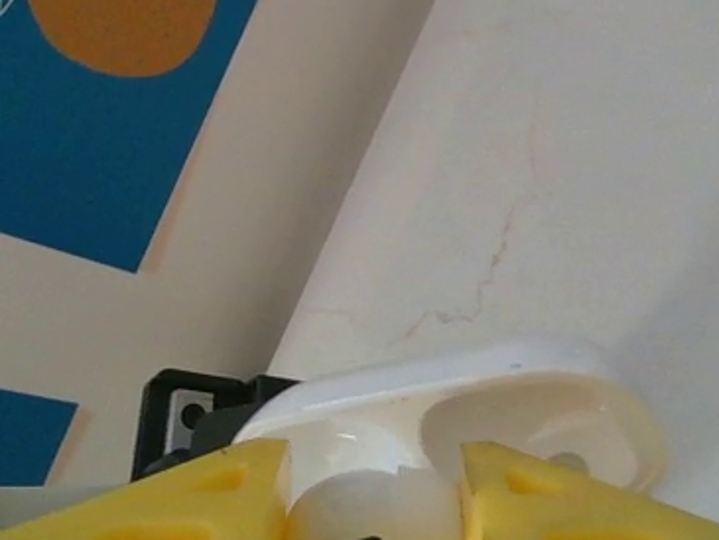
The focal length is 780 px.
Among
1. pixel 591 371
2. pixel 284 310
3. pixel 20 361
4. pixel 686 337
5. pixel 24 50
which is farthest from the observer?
pixel 284 310

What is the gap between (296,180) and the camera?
28.21 inches

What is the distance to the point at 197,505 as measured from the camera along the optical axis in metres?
0.08

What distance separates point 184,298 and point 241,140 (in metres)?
0.15

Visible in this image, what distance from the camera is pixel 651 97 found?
465 mm

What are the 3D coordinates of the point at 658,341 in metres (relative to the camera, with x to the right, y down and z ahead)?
(0.161, 0.038, 0.419)

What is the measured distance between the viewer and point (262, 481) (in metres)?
0.08

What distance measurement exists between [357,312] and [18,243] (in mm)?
270

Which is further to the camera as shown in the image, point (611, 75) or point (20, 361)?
point (20, 361)

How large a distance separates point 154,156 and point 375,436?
0.58 m

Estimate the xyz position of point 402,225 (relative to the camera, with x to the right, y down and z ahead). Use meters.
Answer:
(0.034, -0.036, 0.615)

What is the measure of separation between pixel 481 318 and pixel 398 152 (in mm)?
185

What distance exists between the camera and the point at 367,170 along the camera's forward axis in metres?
0.67

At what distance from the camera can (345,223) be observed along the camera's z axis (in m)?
0.68

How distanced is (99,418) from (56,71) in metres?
0.30

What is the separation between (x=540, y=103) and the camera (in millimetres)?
534

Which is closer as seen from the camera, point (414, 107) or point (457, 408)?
point (457, 408)

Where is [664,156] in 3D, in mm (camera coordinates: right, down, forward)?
(179, -66, 447)

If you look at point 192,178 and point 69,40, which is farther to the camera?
point 192,178

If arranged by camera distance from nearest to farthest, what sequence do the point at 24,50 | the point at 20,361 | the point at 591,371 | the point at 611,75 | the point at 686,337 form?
1. the point at 591,371
2. the point at 686,337
3. the point at 611,75
4. the point at 24,50
5. the point at 20,361

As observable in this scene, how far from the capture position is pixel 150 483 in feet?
0.27

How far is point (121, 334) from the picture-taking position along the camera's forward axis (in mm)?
674

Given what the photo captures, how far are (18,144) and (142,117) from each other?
97 millimetres
